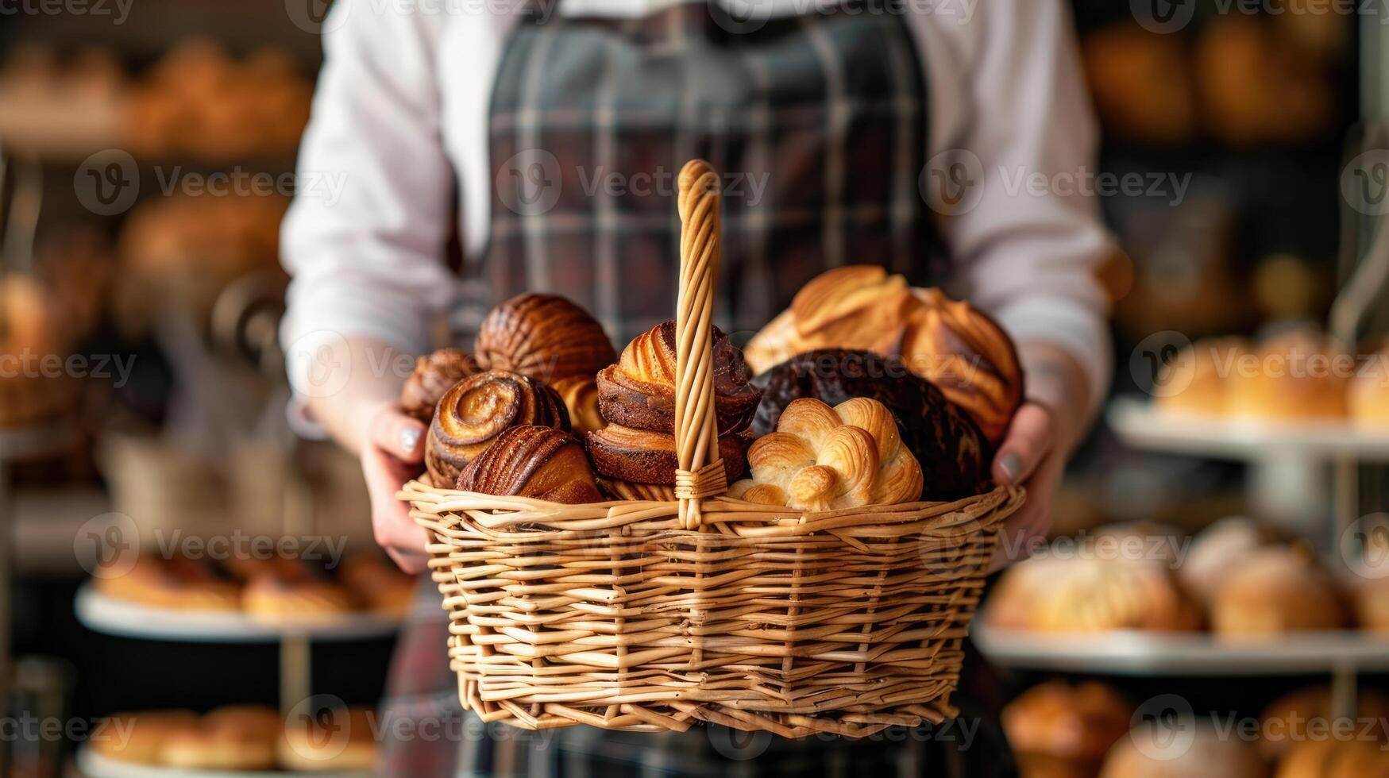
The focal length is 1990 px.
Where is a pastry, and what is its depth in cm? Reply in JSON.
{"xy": [906, 403], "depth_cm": 126.4}
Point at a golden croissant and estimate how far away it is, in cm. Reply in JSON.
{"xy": [831, 459], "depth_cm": 120.5}
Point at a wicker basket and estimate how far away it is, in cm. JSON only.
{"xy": [704, 583], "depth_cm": 115.9}
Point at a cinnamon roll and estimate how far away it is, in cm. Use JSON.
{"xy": [656, 383], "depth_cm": 120.5}
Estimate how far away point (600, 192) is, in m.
1.713
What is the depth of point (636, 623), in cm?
117.7
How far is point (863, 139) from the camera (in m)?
1.709
